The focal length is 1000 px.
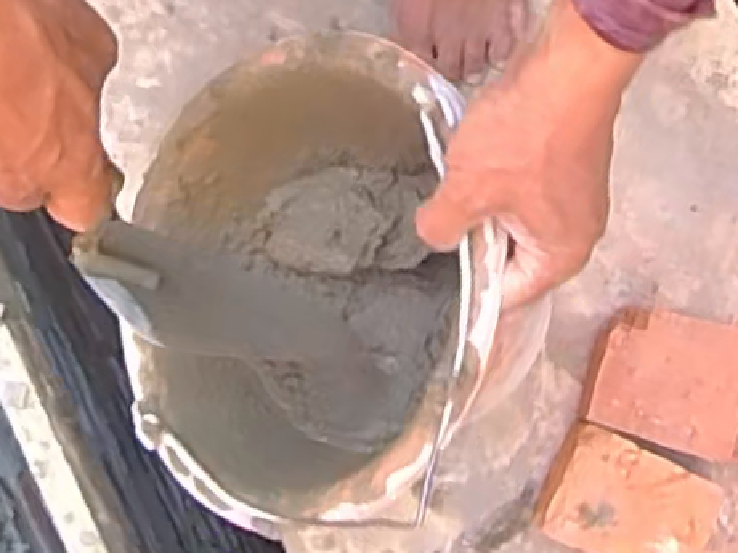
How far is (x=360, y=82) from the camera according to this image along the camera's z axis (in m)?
0.546

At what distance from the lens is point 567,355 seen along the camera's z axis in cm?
70.7

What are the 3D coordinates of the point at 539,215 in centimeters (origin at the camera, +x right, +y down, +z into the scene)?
(7.0, -2.5, 41.2)

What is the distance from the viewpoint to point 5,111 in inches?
13.97

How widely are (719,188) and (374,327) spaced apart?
0.952 ft

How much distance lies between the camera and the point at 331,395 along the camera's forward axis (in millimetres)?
602

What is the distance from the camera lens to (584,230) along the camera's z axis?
42.9 centimetres

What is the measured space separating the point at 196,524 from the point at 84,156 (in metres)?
1.426

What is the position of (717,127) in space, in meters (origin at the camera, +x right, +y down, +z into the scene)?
(0.256, -0.109, 0.733)

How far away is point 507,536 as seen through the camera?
682 mm

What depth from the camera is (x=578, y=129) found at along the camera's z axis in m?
0.400

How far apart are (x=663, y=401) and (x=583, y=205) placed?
0.274 meters

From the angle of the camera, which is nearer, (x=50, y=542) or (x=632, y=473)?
(x=632, y=473)

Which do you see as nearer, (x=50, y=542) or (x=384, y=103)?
(x=384, y=103)

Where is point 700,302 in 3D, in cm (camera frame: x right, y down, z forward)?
(23.4, 1.8, 70.5)

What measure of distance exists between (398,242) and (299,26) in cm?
21.2

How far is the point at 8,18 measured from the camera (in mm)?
334

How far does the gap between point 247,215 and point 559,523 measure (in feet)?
0.911

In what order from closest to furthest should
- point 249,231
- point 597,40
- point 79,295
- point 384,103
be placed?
point 597,40 < point 384,103 < point 249,231 < point 79,295

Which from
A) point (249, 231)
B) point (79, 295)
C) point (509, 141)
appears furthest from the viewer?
point (79, 295)

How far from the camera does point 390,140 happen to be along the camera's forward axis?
22.98 inches

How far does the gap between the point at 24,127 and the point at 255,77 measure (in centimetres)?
20.7

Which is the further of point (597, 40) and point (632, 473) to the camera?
point (632, 473)
